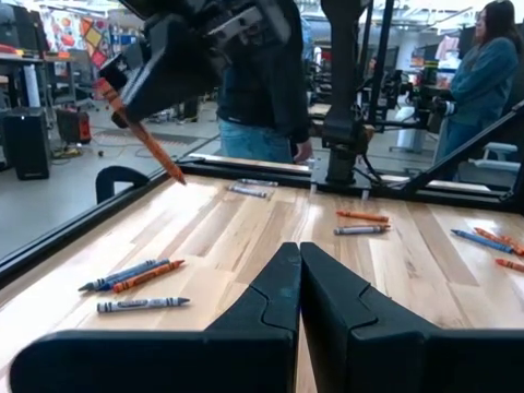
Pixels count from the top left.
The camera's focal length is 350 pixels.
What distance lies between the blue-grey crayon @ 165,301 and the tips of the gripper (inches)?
12.0 inches
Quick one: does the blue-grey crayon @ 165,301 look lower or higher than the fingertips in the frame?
Lower
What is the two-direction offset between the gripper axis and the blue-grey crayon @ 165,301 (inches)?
4.8 inches left / 6.9 inches down
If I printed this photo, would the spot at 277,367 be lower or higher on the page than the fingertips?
Lower
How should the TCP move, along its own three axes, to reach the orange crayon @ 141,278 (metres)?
0.160 metres left / 0.172 metres down / 0.259 metres forward
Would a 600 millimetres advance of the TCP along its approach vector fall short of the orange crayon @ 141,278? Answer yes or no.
No
